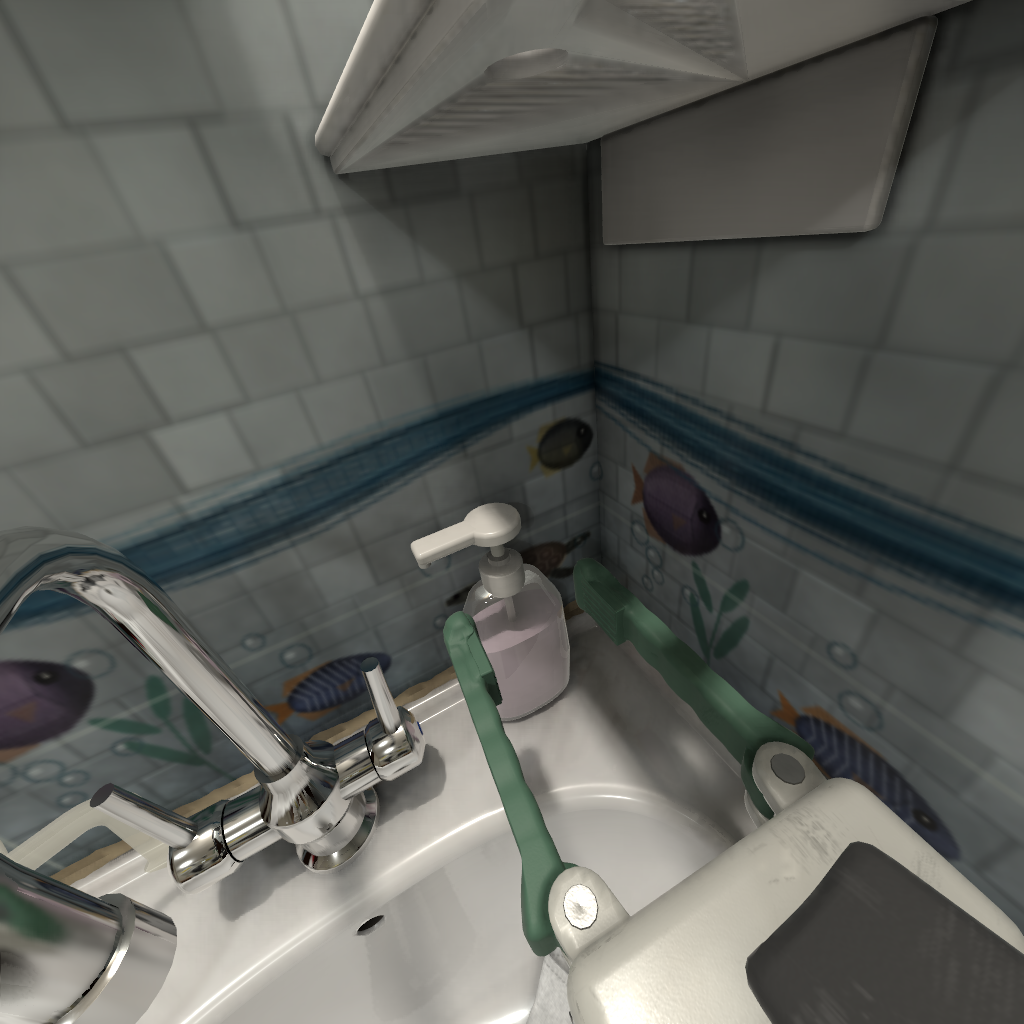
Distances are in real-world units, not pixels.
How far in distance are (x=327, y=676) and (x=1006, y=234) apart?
1.217ft

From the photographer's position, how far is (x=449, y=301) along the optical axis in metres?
0.225

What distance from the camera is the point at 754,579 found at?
0.753 ft

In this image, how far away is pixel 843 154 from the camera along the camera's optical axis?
0.127m

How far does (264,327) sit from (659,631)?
8.87 inches

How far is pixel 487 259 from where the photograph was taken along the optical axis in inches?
8.81

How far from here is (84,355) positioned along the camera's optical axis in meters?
0.171

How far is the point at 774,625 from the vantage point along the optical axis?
229 millimetres

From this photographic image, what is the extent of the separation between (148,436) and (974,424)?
0.310m

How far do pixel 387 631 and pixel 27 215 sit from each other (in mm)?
259

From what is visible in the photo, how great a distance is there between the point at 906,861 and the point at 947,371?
0.136 m

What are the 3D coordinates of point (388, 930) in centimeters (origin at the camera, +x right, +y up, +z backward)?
(-7.8, -26.3, -26.7)

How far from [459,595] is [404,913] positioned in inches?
7.86

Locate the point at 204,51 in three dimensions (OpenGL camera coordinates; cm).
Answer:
(-10.8, 16.2, -15.0)

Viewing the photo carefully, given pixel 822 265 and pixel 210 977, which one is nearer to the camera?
pixel 822 265

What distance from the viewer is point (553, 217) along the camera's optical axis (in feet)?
0.753

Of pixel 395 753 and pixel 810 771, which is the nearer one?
pixel 810 771

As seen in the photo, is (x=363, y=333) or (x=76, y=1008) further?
(x=363, y=333)

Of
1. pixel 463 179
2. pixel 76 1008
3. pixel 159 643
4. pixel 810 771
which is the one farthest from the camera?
pixel 463 179

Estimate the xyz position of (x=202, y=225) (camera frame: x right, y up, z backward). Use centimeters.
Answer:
(-12.3, 11.4, -16.9)

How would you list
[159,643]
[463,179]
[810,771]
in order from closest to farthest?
[810,771]
[159,643]
[463,179]

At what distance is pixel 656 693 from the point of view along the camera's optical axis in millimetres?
328

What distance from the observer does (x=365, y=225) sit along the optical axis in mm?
193
